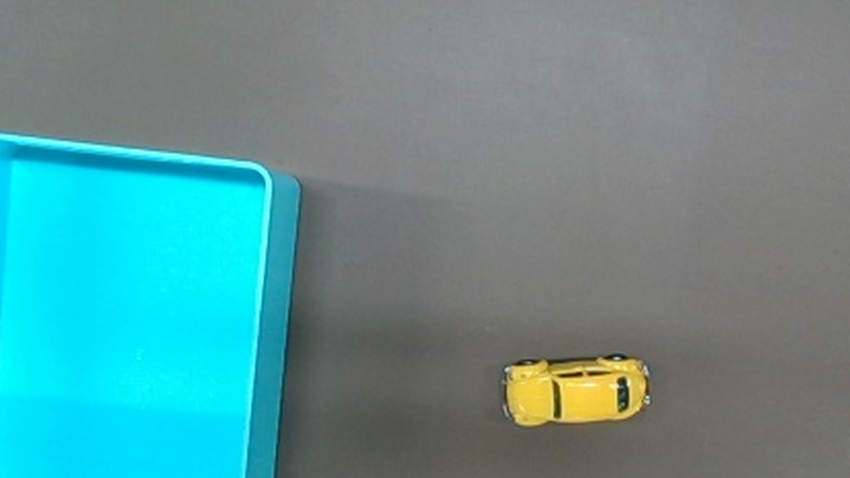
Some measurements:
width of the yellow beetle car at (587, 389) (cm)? Maybe 4.5 cm.
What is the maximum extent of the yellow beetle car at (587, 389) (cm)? I'd say 10.9 cm.
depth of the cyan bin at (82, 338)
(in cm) Roughly 61.1 cm.
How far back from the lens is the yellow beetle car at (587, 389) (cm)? It's roughly 58.3 cm from the lens.
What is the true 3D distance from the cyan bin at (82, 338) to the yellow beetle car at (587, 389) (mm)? Looks like 392 mm.
